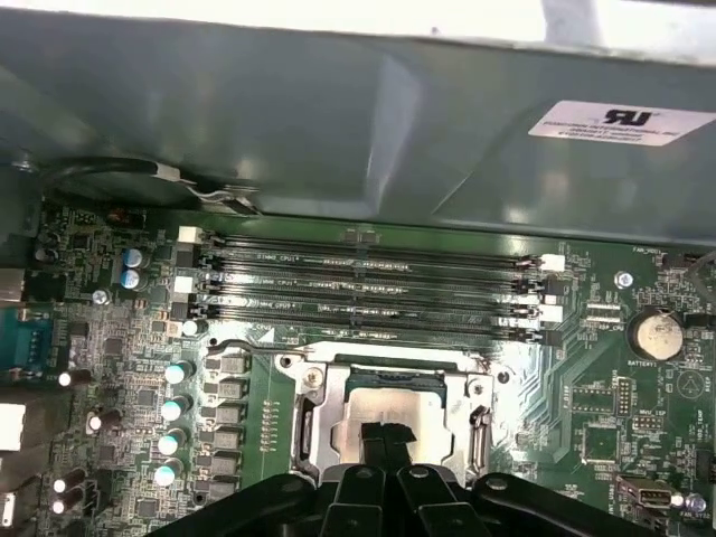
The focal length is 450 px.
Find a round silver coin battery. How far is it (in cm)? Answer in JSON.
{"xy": [655, 332], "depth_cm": 18.9}
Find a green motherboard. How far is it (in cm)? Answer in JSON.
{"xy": [604, 380], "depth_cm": 19.3}
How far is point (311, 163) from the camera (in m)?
0.133
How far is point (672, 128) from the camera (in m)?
0.087
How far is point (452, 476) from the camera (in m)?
0.118
